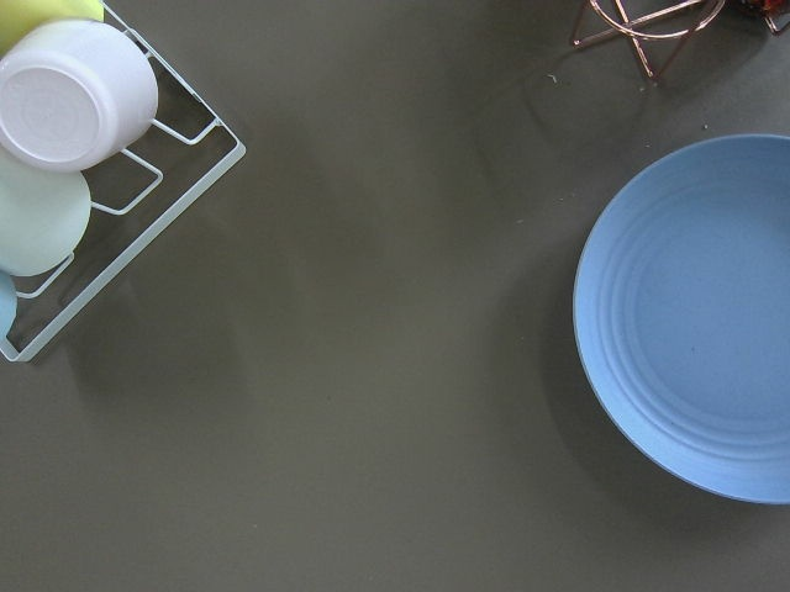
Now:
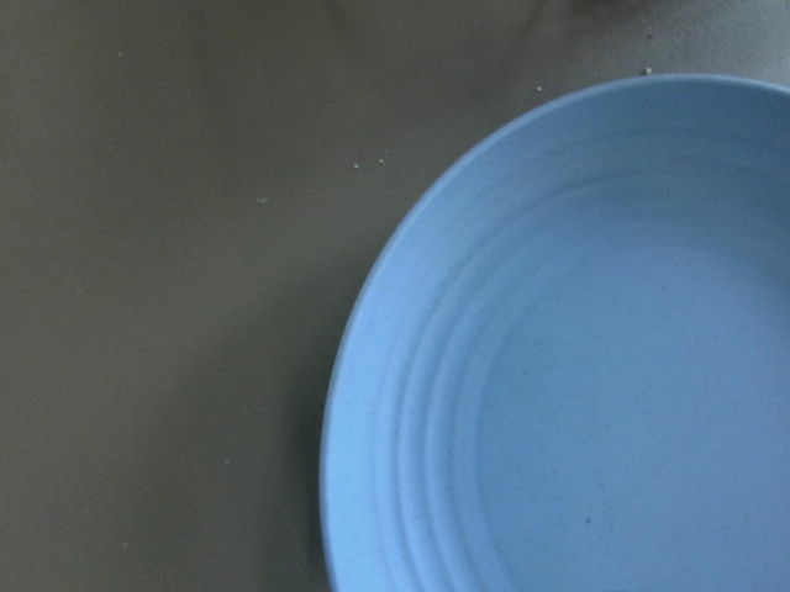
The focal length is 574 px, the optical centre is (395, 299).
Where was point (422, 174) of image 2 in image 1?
[594, 198]
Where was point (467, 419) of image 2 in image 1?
[630, 308]
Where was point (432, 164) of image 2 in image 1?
[598, 192]
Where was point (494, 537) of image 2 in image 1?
[648, 359]
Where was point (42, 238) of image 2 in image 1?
[429, 250]
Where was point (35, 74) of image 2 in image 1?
[412, 178]
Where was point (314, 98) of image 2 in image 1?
[537, 169]
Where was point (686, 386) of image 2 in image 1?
[738, 283]
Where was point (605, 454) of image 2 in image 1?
[699, 318]
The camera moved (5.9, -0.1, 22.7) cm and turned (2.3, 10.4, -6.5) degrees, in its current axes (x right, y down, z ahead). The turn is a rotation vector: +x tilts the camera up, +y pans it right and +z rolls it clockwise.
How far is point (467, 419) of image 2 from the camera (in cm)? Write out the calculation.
Match in image 1: (630, 308)
Lens distortion: small
Corrected for the turn = (630, 308) rotated by (-2.3, -10.4, 6.5) degrees = (513, 349)
Shift in y = 349 - 419 = -70 px
Pixels from centre = 349 - 299 = 50 px
Depth = (focal length * move down - pixels from centre * move ahead) / shift = (574 * (-0.1) - 50 * 22.7) / (-70) = (-57.4 - 1135) / (-70) = -1192.4 / (-70) = 17.0 cm
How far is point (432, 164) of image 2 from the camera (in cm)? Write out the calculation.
Match in image 1: (598, 192)
Lens distortion: small
Corrected for the turn = (598, 192) rotated by (-2.3, -10.4, 6.5) degrees = (495, 237)
Shift in y = 237 - 164 = 73 px
Pixels from centre = 237 - 299 = -62 px
Depth = (focal length * move down - pixels from centre * move ahead) / shift = (574 * (-0.1) - (-62) * 22.7) / 73 = (-57.4 - (-1407.4)) / 73 = 1350 / 73 = 18.5 cm
